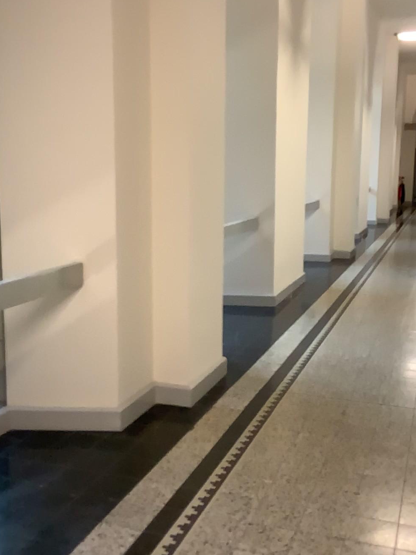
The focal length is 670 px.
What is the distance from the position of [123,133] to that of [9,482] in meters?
1.88

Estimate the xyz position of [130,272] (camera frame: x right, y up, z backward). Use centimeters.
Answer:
(-44, 3, -384)

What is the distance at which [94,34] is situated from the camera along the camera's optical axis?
3.50 meters

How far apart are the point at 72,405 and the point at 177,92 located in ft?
6.37

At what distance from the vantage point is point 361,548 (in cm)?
265

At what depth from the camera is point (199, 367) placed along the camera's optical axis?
4.51 m

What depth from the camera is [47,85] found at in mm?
3557

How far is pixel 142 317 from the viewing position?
4.03 metres

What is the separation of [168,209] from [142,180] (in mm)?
282

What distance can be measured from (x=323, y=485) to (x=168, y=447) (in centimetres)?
89

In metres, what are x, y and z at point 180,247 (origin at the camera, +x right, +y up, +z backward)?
(-0.17, 0.19, -4.23)

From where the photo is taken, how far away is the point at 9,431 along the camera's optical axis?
3801mm

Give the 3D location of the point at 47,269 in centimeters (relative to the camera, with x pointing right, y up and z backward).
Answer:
(-86, 4, -364)

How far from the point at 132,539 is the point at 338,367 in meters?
2.55

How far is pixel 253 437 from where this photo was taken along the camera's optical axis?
374 cm

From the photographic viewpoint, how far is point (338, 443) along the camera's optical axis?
3.63 m

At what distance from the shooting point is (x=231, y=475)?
3.29 m
